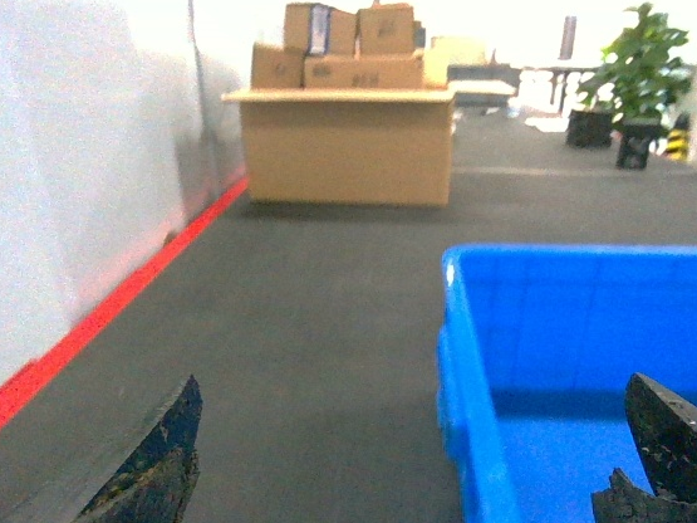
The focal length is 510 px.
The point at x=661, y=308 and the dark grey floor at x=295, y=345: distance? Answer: Around 0.410 m, point to point.
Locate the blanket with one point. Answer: The camera can't see the blanket from here.
